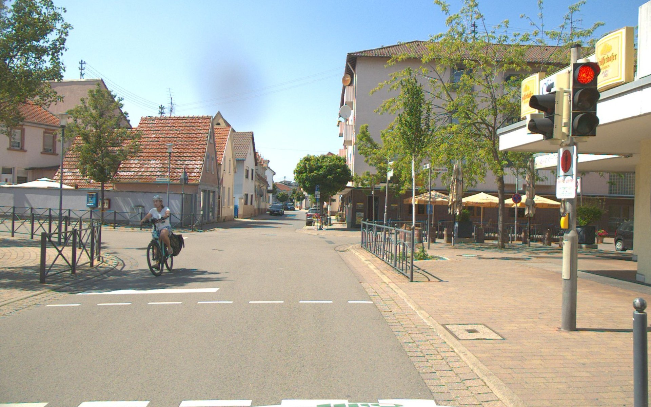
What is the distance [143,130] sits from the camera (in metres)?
41.3

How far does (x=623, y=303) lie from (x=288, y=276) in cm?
625

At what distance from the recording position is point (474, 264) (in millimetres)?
13678

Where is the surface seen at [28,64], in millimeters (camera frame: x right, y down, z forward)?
(-6746, -2885, 12219)

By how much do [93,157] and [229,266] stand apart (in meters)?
23.2

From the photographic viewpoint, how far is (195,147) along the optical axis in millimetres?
39247

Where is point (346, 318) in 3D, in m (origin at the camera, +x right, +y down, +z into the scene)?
(0.21, 1.48, 7.17)

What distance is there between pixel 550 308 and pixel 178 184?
108 ft

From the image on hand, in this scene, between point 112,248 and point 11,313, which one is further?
point 112,248

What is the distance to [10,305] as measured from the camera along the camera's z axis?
821 centimetres

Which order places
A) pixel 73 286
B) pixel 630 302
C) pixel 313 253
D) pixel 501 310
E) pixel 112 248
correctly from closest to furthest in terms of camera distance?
1. pixel 501 310
2. pixel 630 302
3. pixel 73 286
4. pixel 313 253
5. pixel 112 248

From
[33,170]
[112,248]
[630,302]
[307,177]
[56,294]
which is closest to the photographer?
[630,302]

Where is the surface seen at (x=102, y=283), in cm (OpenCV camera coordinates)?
(-463, 160, 1112)

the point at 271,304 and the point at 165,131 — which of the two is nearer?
the point at 271,304

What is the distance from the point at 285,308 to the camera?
770 cm

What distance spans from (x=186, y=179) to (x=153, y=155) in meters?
7.86

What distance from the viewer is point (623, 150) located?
1267 cm

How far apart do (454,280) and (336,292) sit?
265 centimetres

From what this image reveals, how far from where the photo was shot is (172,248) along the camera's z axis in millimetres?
12933

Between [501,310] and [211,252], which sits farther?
[211,252]

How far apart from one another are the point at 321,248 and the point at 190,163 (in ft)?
67.9

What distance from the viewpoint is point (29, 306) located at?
8.25m

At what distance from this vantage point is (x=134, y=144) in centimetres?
3516
